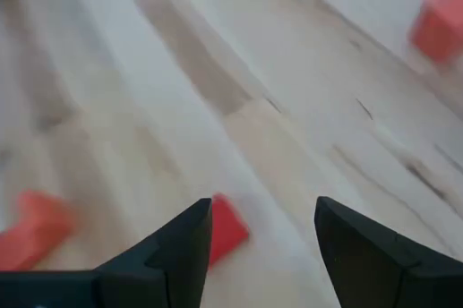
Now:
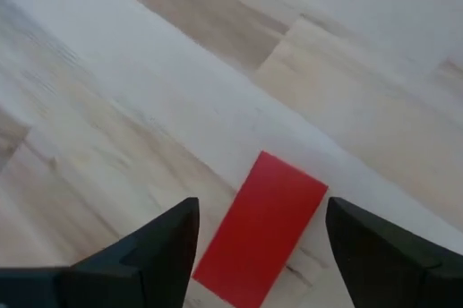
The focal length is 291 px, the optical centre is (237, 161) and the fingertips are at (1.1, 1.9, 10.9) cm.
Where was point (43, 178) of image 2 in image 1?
[75, 144]
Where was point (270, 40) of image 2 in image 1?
[240, 103]
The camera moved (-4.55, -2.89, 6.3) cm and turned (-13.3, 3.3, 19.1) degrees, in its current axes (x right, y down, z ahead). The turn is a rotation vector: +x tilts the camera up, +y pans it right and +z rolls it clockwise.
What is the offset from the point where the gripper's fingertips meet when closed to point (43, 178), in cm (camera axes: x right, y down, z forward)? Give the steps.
Same point in image 1: (75, 144)
Lens distortion: small
With the camera's turn undone = (75, 144) rotated by (13.3, -3.3, -19.1) degrees = (41, 135)
Disparity in y = 135 − 178 = -43 px
Pixels from centre = 135 − 161 = -26 px
Depth = (focal length × move down − pixels from centre × move ahead) / disparity = (291 × (-2.89) − (-26) × 6.3) / (-43) = (-840.99 − (-163.8)) / (-43) = -677.19 / (-43) = 15.7 cm
Right of the camera = (x − centre x) × depth / focal length = (43 − 237) × 15.7 / 291 = -10.5 cm
Down from the camera = (y − centre y) × depth / focal length = (178 − 161) × 15.7 / 291 = 0.9 cm
From the fingertips = (right, down, depth) − fingertips = (-10.5, 0.9, 15.7) − (1.1, 1.9, 10.9) = (-11.6, -1.0, 4.8) cm
Would the fingertips close on that exact spot? no
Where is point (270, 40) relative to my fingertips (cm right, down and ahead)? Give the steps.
Same point in image 1: (240, 103)
Lens distortion: small
With the camera's turn undone = (240, 103) rotated by (13.3, -3.3, -19.1) degrees = (191, 34)
Disparity in x = 191 − 270 = -79 px
Pixels from centre = 191 − 237 = -46 px
Depth = (focal length × move right − pixels from centre × move ahead) / disparity = (291 × (-4.55) − (-46) × 6.3) / (-79) = (-1324.05 − (-289.8)) / (-79) = -1034.25 / (-79) = 13.1 cm
Right of the camera = (x − centre x) × depth / focal length = (270 − 237) × 13.1 / 291 = 1.5 cm
Down from the camera = (y − centre y) × depth / focal length = (40 − 161) × 13.1 / 291 = -5.4 cm
From the fingertips = (right, down, depth) − fingertips = (1.5, -5.4, 13.1) − (1.1, 1.9, 10.9) = (0.4, -7.3, 2.2) cm
Would the fingertips close on that exact spot? no
